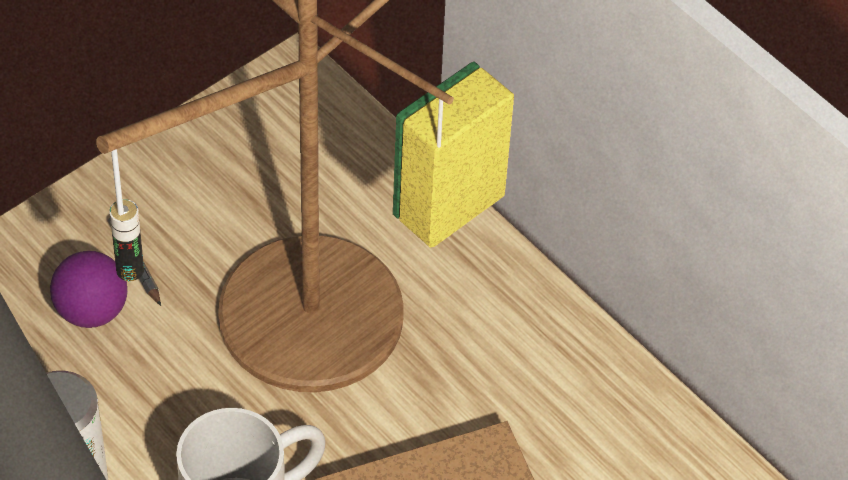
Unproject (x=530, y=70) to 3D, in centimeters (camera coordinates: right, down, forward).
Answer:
(9.0, -14.4, 220.6)

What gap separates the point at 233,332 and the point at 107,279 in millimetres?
100

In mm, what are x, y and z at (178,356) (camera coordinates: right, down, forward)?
(-181, 86, 1916)

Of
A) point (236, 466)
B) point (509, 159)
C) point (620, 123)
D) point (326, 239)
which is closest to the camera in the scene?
point (236, 466)

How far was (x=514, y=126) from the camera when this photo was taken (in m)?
2.28

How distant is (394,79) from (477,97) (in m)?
1.43

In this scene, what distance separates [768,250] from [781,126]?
0.471 feet

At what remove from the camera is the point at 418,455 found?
1.82 m

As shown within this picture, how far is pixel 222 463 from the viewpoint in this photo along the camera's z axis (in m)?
1.83

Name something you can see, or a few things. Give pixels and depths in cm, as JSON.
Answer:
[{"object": "mug", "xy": [243, 448], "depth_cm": 181.8}, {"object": "battery", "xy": [127, 241], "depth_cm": 166.4}]

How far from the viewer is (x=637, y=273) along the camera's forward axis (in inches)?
88.50

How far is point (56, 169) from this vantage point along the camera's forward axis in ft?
9.82

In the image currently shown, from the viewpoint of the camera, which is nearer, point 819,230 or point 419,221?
point 419,221

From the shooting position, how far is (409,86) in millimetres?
3082

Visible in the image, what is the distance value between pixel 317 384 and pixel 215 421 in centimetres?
12.4

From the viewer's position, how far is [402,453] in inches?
71.64

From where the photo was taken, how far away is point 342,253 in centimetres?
195.9

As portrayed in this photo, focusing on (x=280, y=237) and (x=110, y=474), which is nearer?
(x=110, y=474)
